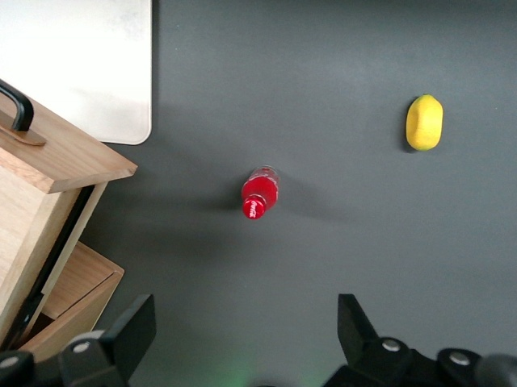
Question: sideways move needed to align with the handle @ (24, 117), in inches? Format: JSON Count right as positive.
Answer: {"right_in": -8.5}

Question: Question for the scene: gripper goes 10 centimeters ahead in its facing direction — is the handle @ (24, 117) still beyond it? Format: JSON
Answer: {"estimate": true}

